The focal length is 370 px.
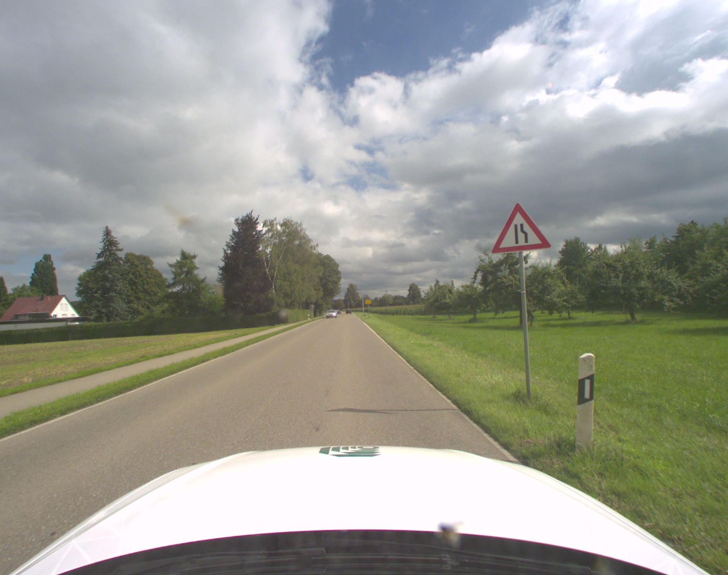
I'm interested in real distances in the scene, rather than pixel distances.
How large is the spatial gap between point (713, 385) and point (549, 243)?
438 centimetres

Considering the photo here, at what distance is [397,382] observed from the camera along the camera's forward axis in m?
7.41

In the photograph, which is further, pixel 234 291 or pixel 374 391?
pixel 234 291

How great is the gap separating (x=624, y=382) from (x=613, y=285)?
2741cm

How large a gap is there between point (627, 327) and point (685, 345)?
13801mm

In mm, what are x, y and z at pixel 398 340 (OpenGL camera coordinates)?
(1430, -2284, -15949)

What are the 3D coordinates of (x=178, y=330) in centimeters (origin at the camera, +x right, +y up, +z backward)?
(-3337, -762, -6316)

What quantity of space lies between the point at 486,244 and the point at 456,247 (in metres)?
0.56

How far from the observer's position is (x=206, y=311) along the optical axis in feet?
227

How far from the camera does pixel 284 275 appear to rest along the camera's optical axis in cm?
7318

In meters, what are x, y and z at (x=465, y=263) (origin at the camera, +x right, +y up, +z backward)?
(1.59, 0.37, -5.98)

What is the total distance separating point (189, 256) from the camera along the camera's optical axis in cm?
7115

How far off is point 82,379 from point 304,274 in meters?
65.2

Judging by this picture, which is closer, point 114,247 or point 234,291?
point 234,291

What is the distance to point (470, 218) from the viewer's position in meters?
5.79

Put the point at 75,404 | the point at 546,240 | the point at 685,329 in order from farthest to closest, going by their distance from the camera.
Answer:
1. the point at 685,329
2. the point at 75,404
3. the point at 546,240

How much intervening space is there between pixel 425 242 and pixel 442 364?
411cm

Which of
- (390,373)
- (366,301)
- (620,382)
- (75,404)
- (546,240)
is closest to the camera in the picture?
(546,240)

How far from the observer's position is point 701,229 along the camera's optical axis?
49857mm

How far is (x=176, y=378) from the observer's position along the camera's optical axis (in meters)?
8.67

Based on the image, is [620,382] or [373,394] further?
[620,382]

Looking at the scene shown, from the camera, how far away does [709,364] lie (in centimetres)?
1015

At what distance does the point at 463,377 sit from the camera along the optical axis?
23.8 ft
